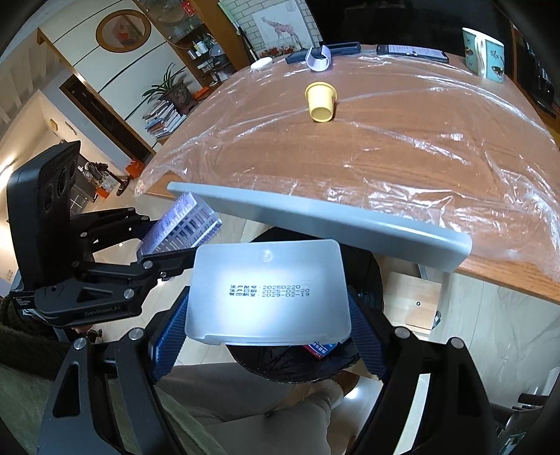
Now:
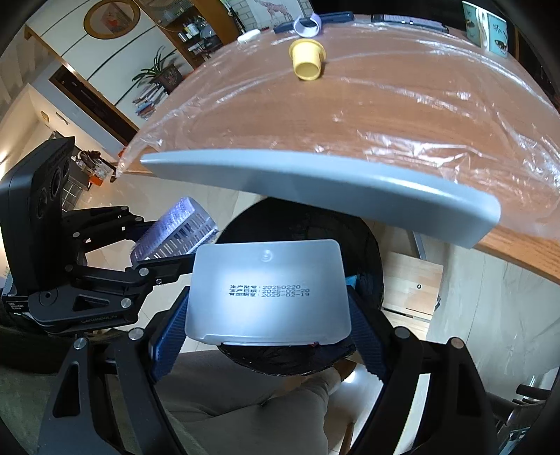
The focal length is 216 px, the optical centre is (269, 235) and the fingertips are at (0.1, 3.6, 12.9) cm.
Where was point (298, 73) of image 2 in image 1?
[313, 116]
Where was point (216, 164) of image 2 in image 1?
[242, 201]
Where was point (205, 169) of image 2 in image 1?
[232, 203]
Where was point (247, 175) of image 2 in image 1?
[272, 214]
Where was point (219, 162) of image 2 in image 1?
[246, 201]
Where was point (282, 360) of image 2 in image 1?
[287, 370]
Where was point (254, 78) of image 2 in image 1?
[272, 114]
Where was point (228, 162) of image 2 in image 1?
[254, 201]
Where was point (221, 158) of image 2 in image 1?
[248, 197]
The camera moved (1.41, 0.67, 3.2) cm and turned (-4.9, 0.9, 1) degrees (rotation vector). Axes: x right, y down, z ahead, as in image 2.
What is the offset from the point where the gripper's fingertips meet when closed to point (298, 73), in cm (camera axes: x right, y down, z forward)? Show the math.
Match in image 1: (313, 116)
Lens distortion: too large to triangulate
Depth ≈ 15.7 cm
Right of the camera ≈ 2.7 cm
Down from the camera ≈ -15.1 cm
Offset = (right, down, depth) − fingertips = (2.7, -15.1, 15.7) − (0.1, 3.6, 12.9) = (2.6, -18.7, 2.8) cm
Is that point where the fingertips would close? no
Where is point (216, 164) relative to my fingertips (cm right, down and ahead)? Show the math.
Match in image 1: (242, 201)
Lens distortion: too large to triangulate
Depth ≈ 13.4 cm
Right of the camera ≈ -3.5 cm
Down from the camera ≈ -4.7 cm
Offset = (right, down, depth) − fingertips = (-3.5, -4.7, 13.4) − (0.1, 3.6, 12.9) = (-3.6, -8.3, 0.5) cm
Is that point where the fingertips would close? no
